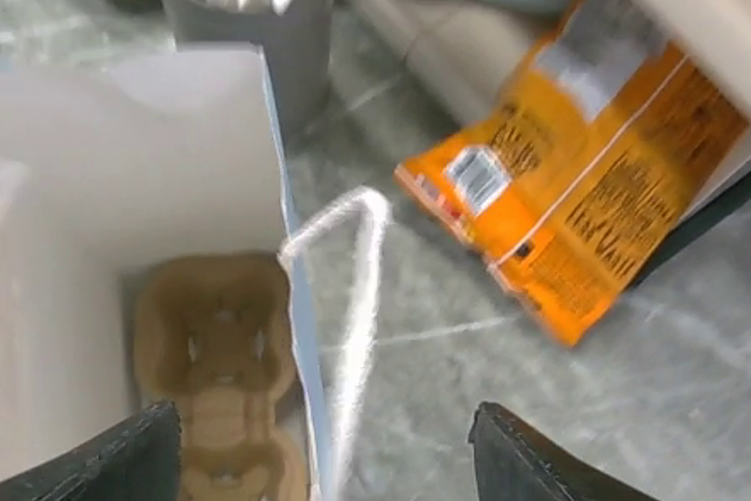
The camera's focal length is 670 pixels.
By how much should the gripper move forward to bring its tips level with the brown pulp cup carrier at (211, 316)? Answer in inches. Around 8.6 in forward.
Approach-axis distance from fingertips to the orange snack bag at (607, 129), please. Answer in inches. 12.5 in along the approach axis.
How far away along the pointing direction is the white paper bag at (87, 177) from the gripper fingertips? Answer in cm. Still 15.4 cm.
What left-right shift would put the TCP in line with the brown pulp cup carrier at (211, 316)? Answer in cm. It comes to 9.1 cm left.
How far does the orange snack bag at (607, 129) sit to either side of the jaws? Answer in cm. Estimate: 17.7 cm right.
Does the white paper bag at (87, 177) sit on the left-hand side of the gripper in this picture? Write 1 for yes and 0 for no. 1
